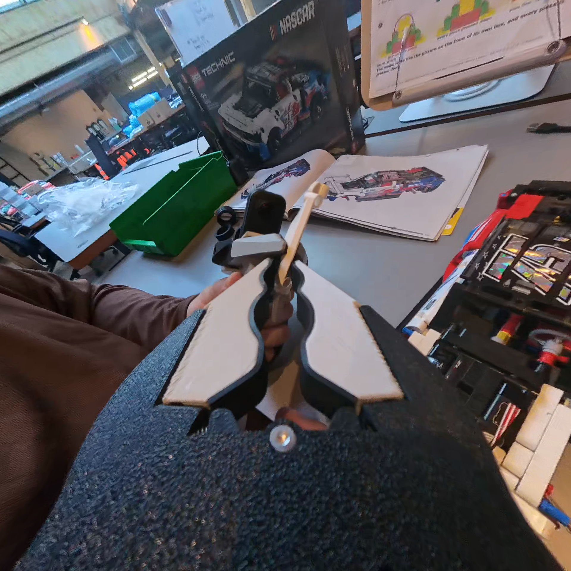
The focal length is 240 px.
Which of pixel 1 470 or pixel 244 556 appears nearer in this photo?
pixel 244 556

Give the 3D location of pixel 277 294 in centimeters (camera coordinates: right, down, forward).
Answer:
(-0.6, 0.7, 17.8)

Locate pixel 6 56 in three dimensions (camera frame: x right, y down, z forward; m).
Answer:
(-4.948, -4.076, 4.256)

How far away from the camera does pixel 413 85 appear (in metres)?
0.412

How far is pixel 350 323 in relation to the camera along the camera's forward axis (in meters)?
0.089

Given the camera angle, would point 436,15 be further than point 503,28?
Yes

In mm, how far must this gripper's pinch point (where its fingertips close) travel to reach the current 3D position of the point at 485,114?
515

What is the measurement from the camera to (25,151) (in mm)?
4926

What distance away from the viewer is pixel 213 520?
0.041 metres

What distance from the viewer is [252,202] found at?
0.271 meters

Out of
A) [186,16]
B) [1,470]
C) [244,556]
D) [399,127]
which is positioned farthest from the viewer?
[186,16]

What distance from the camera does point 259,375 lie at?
0.071 meters

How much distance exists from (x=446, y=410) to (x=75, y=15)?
26.776 feet

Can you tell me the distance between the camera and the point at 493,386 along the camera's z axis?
0.145 meters

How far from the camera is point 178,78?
59.4cm

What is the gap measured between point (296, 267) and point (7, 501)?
23.3cm

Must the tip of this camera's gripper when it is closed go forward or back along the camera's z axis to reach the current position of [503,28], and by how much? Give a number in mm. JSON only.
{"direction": "forward", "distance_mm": 188}

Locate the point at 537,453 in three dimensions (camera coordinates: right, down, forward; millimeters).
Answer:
(131, 87, 125)

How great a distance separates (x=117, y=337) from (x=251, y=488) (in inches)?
12.32

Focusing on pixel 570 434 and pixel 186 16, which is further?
pixel 186 16

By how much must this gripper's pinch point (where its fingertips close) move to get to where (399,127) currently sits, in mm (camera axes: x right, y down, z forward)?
(245, -326, 363)

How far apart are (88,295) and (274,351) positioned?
0.274m

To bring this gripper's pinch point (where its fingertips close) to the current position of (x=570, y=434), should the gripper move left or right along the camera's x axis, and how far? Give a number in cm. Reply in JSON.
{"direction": "right", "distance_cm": 14.6}

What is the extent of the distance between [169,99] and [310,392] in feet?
13.526

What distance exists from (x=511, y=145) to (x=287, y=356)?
428 mm

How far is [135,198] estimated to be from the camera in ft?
2.786

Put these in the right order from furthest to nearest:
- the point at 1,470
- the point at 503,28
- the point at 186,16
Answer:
the point at 186,16, the point at 503,28, the point at 1,470
